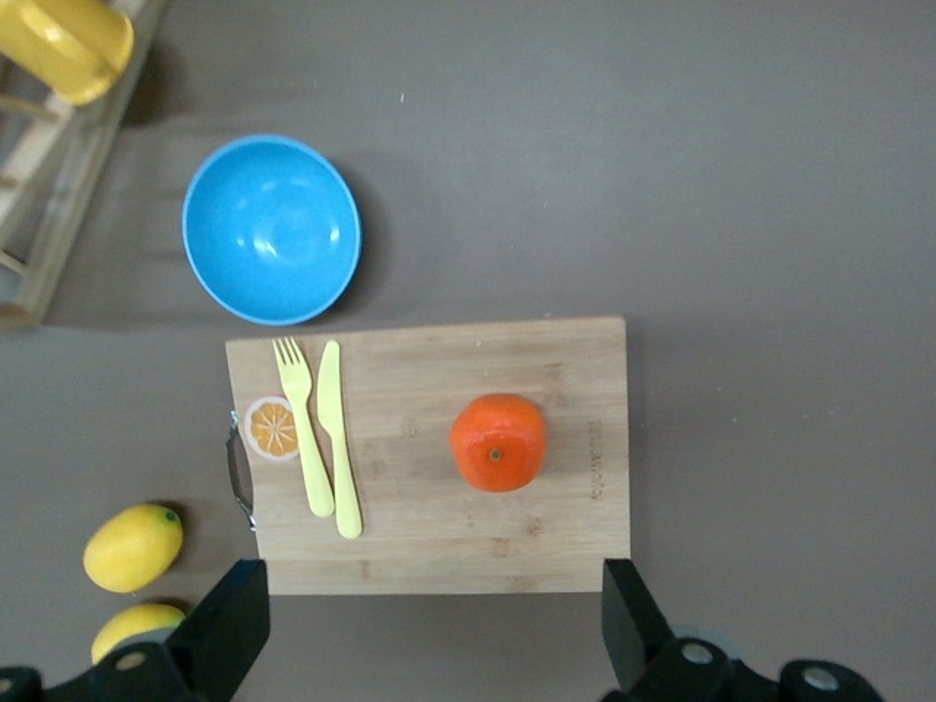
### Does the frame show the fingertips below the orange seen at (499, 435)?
Yes.

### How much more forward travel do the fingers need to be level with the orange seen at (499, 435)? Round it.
0.24 m forward.

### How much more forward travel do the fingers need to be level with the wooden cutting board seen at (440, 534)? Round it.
0.32 m forward.

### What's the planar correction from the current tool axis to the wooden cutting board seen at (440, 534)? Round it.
Go 0.02 m left and 0.12 m down.

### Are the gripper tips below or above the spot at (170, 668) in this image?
In the image, the gripper tips are above the spot at (170, 668).

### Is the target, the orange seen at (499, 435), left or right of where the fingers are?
Hmm, right.

